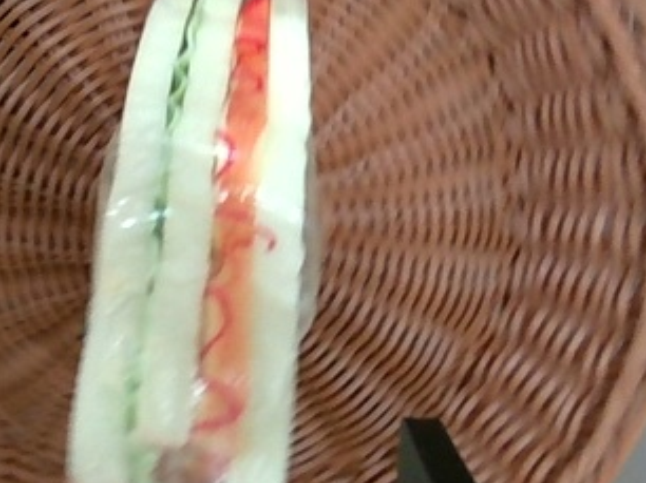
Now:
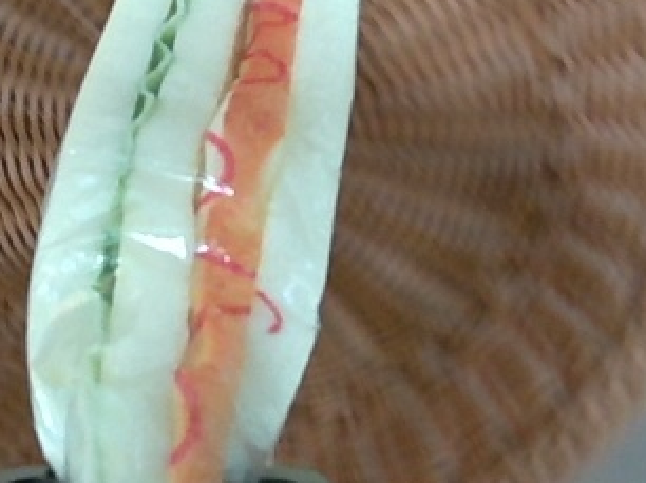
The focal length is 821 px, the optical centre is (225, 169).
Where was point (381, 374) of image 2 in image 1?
[333, 474]
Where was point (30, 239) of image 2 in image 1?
[7, 313]
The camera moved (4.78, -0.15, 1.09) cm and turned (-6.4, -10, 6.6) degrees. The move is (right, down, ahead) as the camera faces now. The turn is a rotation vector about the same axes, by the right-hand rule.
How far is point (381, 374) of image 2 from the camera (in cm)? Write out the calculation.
Same point in image 1: (333, 474)
Lens distortion: small
Corrected for the turn = (333, 474) rotated by (6.4, 10, -6.6) degrees = (507, 361)
Shift in x = 507 - 381 = 126 px
Pixels from centre = 507 - 225 = 282 px
Depth = (focal length × move right - pixels from centre × move ahead) / shift = (821 × 4.78 - 282 × 1.09) / 126 = (3924.38 - 307.38) / 126 = 3617 / 126 = 28.7 cm
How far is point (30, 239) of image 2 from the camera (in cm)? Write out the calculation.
Same point in image 1: (7, 313)
Lens distortion: small
Corrected for the turn = (7, 313) rotated by (6.4, 10, -6.6) degrees = (169, 232)
Shift in x = 169 - 30 = 139 px
Pixels from centre = 169 - 225 = -56 px
Depth = (focal length × move right - pixels from centre × move ahead) / shift = (821 × 4.78 - (-56) × 1.09) / 139 = (3924.38 - (-61.04)) / 139 = 3985.42 / 139 = 28.7 cm
